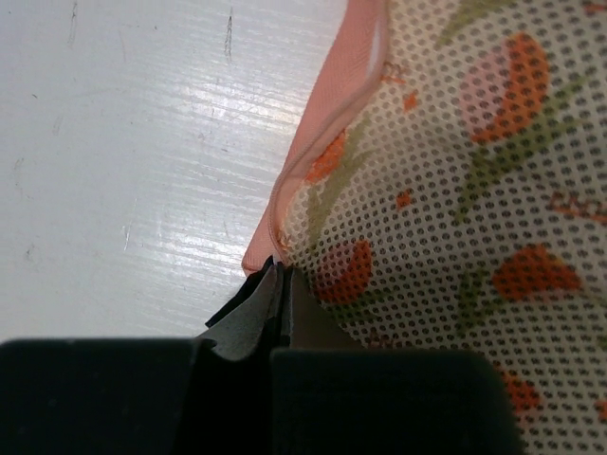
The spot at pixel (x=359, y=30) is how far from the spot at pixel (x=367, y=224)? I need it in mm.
68
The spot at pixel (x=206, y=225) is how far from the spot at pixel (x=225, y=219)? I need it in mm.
9
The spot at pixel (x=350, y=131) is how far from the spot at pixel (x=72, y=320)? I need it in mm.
154
